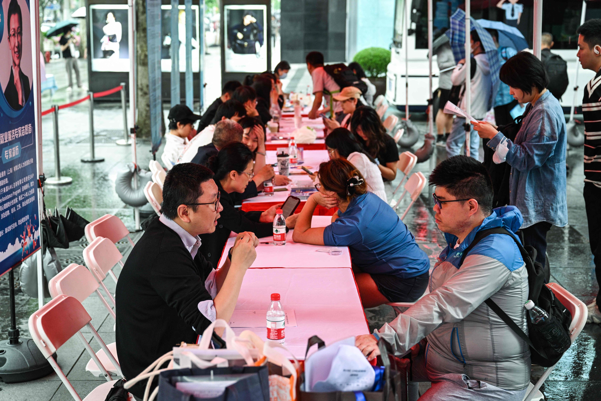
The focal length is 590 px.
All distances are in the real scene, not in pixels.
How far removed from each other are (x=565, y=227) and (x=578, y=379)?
10.0ft

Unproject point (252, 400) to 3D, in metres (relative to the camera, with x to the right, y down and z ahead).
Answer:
(-0.12, 0.50, 1.47)

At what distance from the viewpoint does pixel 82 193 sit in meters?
7.21

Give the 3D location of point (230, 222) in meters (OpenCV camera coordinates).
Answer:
(-0.42, 0.13, 3.55)

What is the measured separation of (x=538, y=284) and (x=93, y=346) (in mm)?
2698

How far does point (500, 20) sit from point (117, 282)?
35.6ft

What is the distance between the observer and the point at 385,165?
595 centimetres

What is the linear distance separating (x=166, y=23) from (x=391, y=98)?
532 cm

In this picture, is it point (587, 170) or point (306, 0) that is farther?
point (306, 0)

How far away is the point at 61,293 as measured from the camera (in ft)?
8.17

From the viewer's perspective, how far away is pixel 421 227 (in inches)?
239

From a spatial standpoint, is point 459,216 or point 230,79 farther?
point 230,79

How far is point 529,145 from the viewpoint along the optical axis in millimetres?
3631

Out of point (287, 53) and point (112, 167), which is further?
point (287, 53)

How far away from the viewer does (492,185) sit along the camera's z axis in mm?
2844

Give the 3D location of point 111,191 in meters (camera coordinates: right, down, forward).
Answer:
(-2.34, -0.11, 7.33)

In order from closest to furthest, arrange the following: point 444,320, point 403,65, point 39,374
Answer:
point 444,320, point 39,374, point 403,65

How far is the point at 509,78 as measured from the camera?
3.66 m

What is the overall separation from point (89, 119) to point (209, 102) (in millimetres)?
6211

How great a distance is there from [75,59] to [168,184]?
1718 cm

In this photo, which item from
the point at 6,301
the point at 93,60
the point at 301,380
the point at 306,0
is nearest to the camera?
the point at 301,380

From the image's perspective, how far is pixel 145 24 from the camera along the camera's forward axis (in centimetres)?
1023

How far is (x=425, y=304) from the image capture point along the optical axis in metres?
2.20
